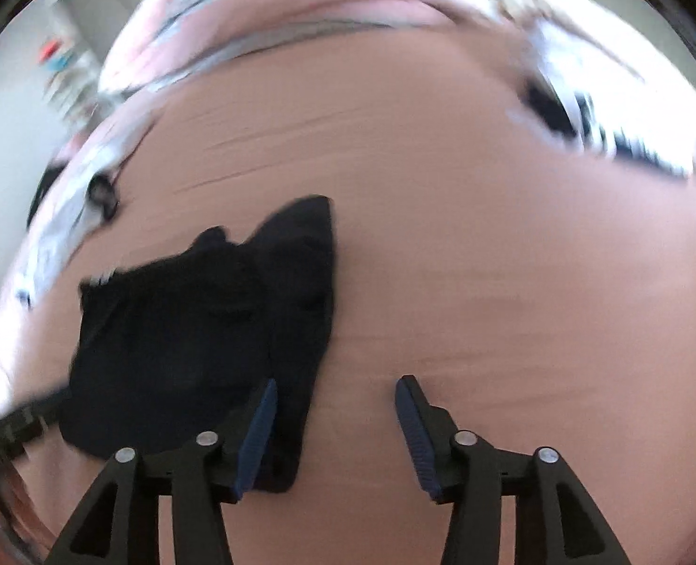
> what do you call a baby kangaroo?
a baby kangaroo is called a joey.
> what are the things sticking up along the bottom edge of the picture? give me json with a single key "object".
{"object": "black gripper fingers"}
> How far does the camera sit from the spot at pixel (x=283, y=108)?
11.4in
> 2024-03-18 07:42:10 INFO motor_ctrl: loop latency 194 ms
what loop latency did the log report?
the log reported a loop latency of 194 ms.
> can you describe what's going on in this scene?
a pair of black gripper fingers is reaching over a wide, brownish-pink surface that looks like fabric. there's some dark folded material on the left, and pale, blurry items sit around the far edges.
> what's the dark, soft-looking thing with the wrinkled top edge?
it looks like a folded piece of black cloth, maybe a garment.
